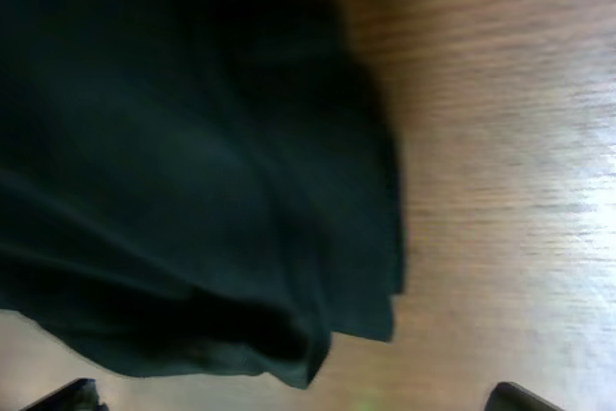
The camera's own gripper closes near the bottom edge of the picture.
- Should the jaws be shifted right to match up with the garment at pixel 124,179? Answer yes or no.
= no
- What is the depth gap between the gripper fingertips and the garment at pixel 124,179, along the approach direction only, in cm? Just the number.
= 5.0
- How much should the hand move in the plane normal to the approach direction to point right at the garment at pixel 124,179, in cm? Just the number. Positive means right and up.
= (-4.7, 3.4)
